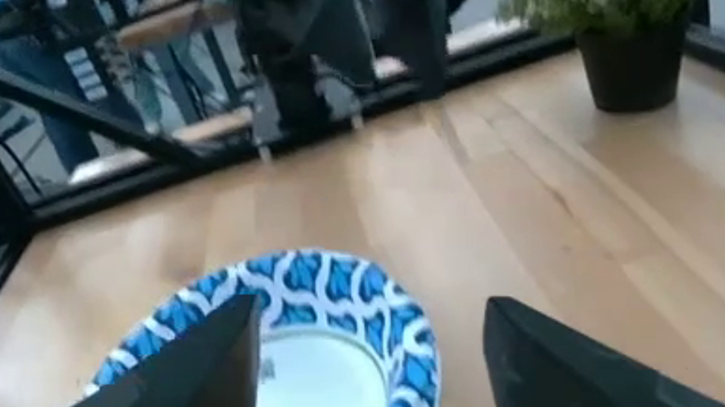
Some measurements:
* **deeper of the surface at column 94, row 120 and the surface at column 248, row 366:** surface at column 94, row 120
* **real distance the surface at column 412, row 15 to the surface at column 724, row 173 (inches):** 10.4
* **the surface at column 466, row 252 depth (inches):** 17.0
* **distance from camera to the surface at column 412, row 15 (inches):** 11.8
* **the surface at column 447, row 278 depth from viewpoint (inches):** 16.3
* **the surface at column 724, row 173 camera distance (inches):** 16.8
